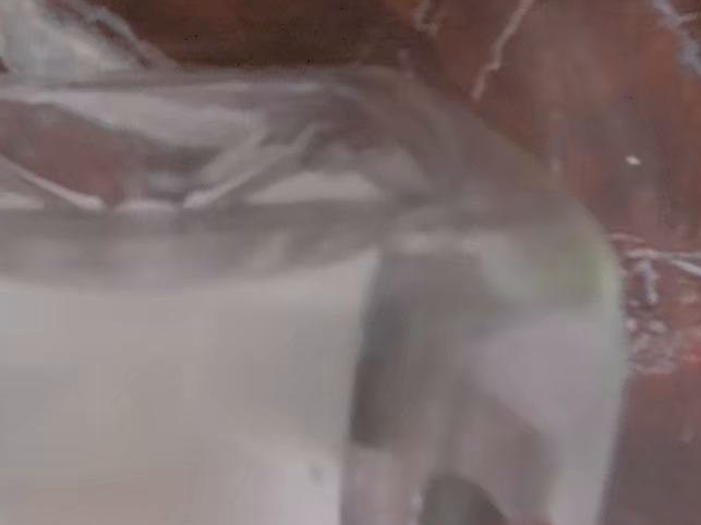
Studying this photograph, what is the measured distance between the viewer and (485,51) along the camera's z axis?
9.2cm

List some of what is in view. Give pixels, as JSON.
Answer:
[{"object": "white-cap bottle", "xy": [149, 398]}]

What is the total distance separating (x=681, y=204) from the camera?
0.369 ft

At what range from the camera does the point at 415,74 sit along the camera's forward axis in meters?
0.090

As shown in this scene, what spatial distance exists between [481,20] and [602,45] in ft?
0.053

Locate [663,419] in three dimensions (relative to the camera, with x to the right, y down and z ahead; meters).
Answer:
(0.042, 0.019, 0.129)

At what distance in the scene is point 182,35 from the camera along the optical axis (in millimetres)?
78

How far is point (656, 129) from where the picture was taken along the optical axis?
0.106 m

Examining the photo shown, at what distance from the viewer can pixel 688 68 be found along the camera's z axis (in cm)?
10.3

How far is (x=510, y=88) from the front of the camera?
0.096 meters

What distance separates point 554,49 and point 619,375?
0.156ft

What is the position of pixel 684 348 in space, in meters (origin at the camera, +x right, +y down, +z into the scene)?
(0.044, 0.009, 0.124)

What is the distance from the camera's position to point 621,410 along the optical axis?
0.412 ft
